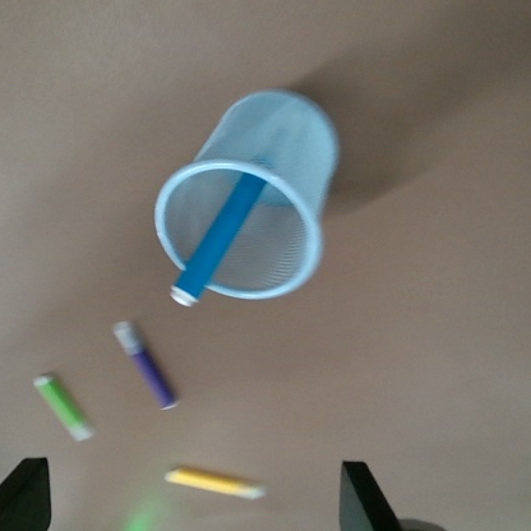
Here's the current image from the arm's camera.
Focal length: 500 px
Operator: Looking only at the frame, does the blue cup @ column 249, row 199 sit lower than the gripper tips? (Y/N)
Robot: N
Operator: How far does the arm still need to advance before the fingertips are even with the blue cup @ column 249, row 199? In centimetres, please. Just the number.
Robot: 13.4
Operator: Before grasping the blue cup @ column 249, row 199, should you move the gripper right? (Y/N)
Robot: Y
